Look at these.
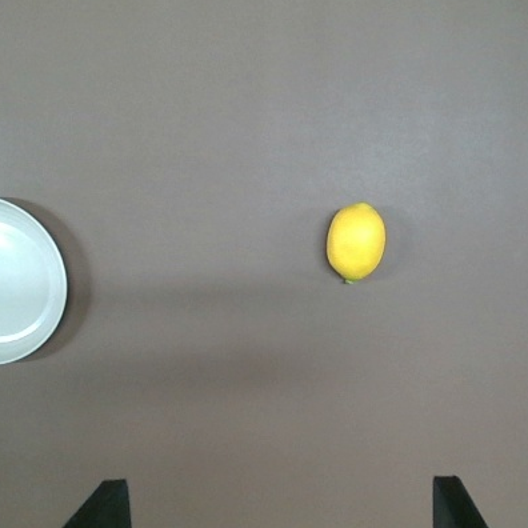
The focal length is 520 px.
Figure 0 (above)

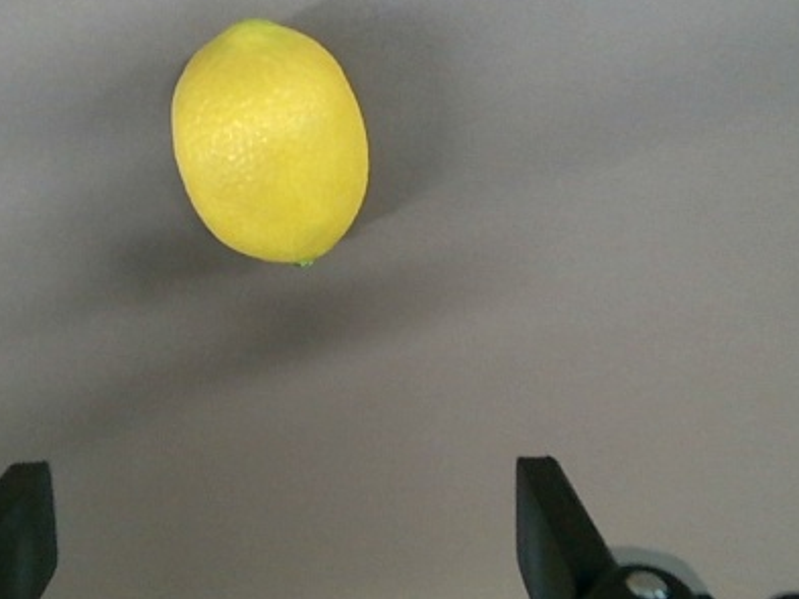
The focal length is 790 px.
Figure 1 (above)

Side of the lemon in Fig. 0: right.
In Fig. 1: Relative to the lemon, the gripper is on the right.
